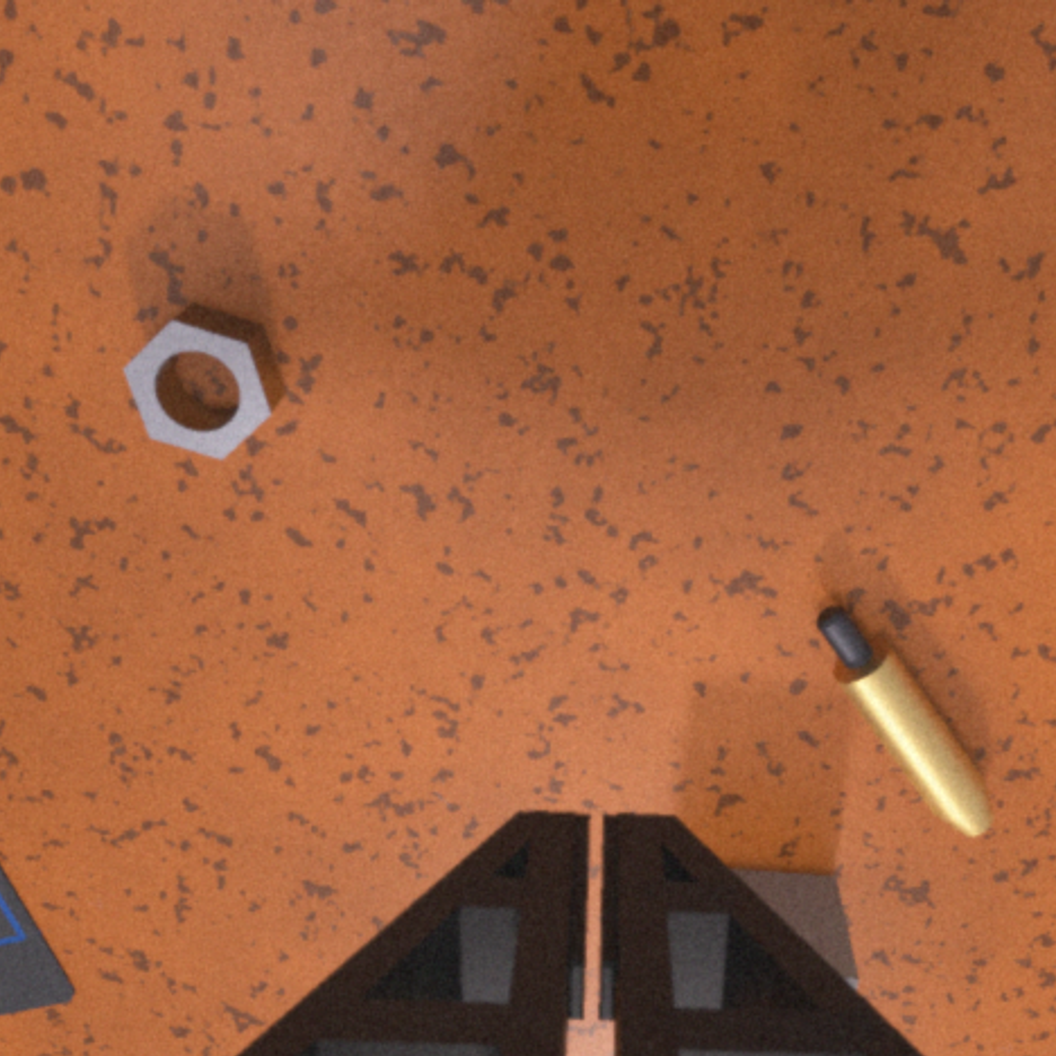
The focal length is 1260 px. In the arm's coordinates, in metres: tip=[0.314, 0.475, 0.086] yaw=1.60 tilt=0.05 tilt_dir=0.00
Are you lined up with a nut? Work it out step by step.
Nut: at (188, 414)
Going straight down, the gripper lands at: (608, 416)
Offset right in the picture ≈ -0.065 m
Offset up in the picture ≈ 0.001 m
Picture right, in the arm's axes = (cos(yaw), sin(yaw)) = (cos(1.60), sin(1.60)) = (-0.029, 1.000)
Picture up, in the arm's axes = (-sin(yaw), cos(yaw)) = (-1.000, -0.029)
Move = offset right × picture right + offset up × picture up = -0.065 × (-0.029, 1.000) + 0.001 × (-1.000, -0.029) = (0.001, -0.065) m
Target = tip + move = (0.314, 0.475) + (0.001, -0.065) = (0.315, 0.410) m
Distance to move = √(0.001² + (-0.065)²) = 0.065 m
Lined up (within 0.02 m)? 0.065 ≥ 0.02, so no
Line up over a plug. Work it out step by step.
Plug: at (908, 725)
Going straight down, the gripper lands at: (608, 416)
Offset right in the picture ≈ 0.052 m
Offset up in the picture ≈ -0.050 m
Picture right, in the arm's axes = (cos(yaw), sin(yaw)) = (cos(1.60), sin(1.60)) = (-0.029, 1.000)
Picture up, in the arm's axes = (-sin(yaw), cos(yaw)) = (-1.000, -0.029)
Move = offset right × picture right + offset up × picture up = 0.052 × (-0.029, 1.000) + (-0.050) × (-1.000, -0.029) = (0.048, 0.053) m
Target = tip + move = (0.314, 0.475) + (0.048, 0.053) = (0.362, 0.528) m
Distance to move = √(0.048² + 0.053²) = 0.072 m
Lined up before the move (within 0.02 m)? 0.072 ≥ 0.02, so no
